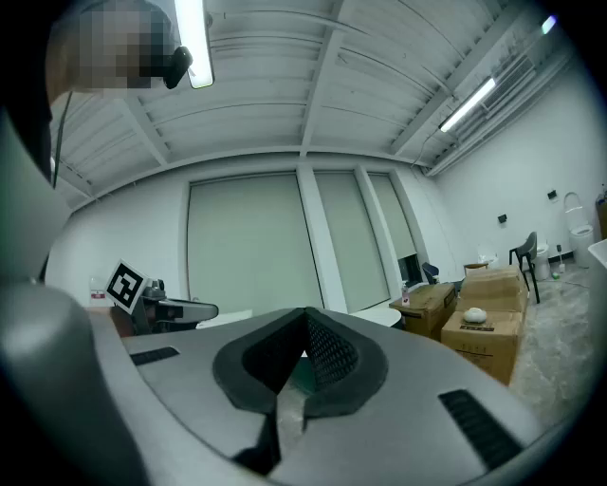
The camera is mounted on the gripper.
direct distance the surface at (403, 210)–the surface at (374, 289):
168cm
lens-to-surface at (258, 221) distance:
187cm
the surface at (320, 251) observed depth:
172cm
distance from camera to the surface at (403, 210):
242cm
farthest of the surface at (227, 278) and the surface at (390, 293):
The surface at (390, 293)
